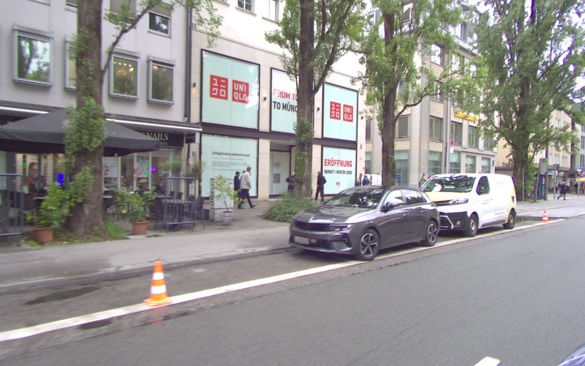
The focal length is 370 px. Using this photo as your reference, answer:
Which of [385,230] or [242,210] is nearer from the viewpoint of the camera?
[385,230]

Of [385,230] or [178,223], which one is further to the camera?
[178,223]

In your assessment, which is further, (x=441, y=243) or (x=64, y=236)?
(x=441, y=243)

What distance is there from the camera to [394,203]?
8.51 metres

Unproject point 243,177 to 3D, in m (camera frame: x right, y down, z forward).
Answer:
(-2.25, -0.25, 16.82)

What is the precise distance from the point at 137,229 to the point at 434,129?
107 feet

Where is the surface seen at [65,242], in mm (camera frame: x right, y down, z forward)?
(-5125, 1284, 8135)

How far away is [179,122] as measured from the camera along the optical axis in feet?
53.8

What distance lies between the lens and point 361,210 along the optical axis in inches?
293

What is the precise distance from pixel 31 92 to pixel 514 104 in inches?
1171

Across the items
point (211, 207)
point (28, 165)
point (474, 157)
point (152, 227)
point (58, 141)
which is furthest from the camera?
point (474, 157)

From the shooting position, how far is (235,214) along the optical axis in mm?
14027

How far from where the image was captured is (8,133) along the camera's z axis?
8.14 metres

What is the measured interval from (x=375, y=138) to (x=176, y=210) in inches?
1171

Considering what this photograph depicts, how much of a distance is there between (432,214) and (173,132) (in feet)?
40.6

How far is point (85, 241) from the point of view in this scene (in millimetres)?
8336

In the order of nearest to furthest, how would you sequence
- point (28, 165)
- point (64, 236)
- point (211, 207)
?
point (64, 236)
point (211, 207)
point (28, 165)

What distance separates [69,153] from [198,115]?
10383mm

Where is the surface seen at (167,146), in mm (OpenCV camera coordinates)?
(-6049, -1694, 17749)

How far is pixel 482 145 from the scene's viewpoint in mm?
43303

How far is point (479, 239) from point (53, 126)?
37.9 ft

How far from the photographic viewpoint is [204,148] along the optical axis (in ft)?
62.0

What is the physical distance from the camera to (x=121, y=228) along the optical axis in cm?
908
